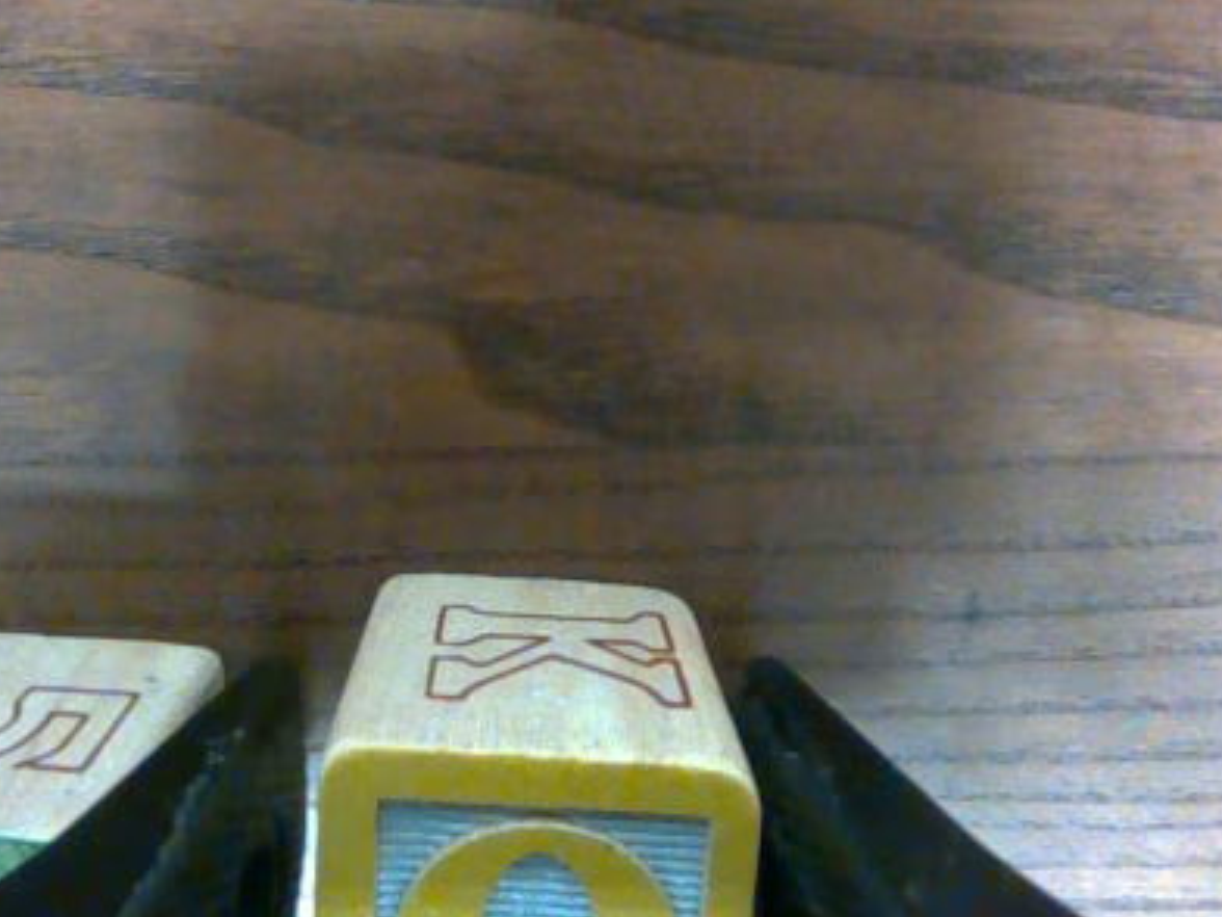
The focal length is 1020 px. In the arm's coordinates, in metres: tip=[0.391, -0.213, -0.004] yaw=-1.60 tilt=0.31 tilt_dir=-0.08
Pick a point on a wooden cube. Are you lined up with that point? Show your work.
Wooden cube: at (537, 790)
Where the gripper would land: (496, 718)
Error right in the picture ~ 0.003 m
Error up in the picture ~ 0.008 m (measured parallel to the ground, though from here the point appears below the landing spot)
Picture right, in the arm's axes = (cos(yaw), sin(yaw)) = (cos(-1.60), sin(-1.60)) = (-0.029, -1.000)
Picture up, in the arm's axes = (-sin(yaw), cos(yaw)) = (1.000, -0.029)
Move = error right * picture right + error up * picture up = 0.003 * (-0.029, -1.000) + 0.008 * (1.000, -0.029) = (0.008, -0.003) m
New position = tip + move = (0.391, -0.213) + (0.008, -0.003) = (0.399, -0.216) m
Length of the move = sqrt(0.008**2 + (-0.003)**2) = 0.009 m
Lined up (within 0.02 m)? 0.009 < 0.02, so yes
